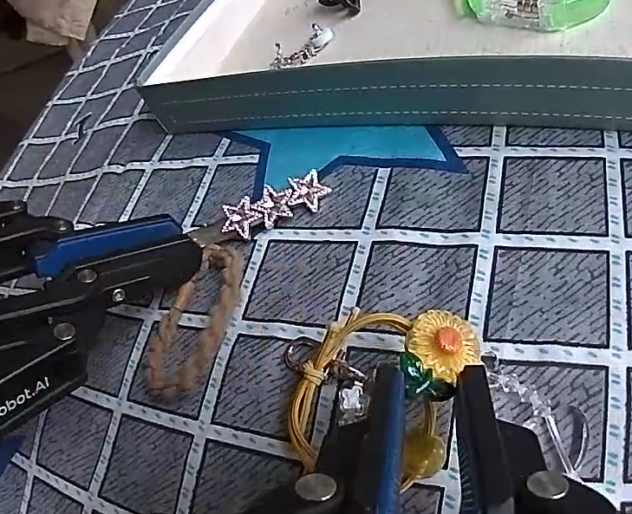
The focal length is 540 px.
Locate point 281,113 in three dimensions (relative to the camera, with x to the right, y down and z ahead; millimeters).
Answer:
(-17, -63, 230)

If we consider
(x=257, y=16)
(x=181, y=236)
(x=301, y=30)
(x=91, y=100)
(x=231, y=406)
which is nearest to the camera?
(x=231, y=406)

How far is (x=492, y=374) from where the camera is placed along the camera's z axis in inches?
5.64

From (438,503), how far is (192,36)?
0.262m

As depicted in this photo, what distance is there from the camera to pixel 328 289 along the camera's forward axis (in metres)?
0.183

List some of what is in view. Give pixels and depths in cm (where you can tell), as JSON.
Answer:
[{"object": "sunflower hair tie", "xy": [439, 344]}, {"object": "tray", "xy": [465, 110], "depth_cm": 19.1}]

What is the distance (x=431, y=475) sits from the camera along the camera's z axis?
13.5cm

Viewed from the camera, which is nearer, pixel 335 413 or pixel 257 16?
pixel 335 413

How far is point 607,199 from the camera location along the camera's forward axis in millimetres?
159

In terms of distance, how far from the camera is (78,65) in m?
0.408

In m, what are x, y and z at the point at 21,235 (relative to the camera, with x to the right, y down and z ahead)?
(-0.113, -0.008, 0.180)

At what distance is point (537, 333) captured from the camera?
14.4cm

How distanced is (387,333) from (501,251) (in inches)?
1.79

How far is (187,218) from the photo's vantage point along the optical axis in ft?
0.769

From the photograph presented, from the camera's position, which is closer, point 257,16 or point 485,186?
point 485,186

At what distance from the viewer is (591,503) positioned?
0.063 meters

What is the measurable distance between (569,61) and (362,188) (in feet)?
0.294

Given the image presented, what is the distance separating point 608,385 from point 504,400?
0.099 ft
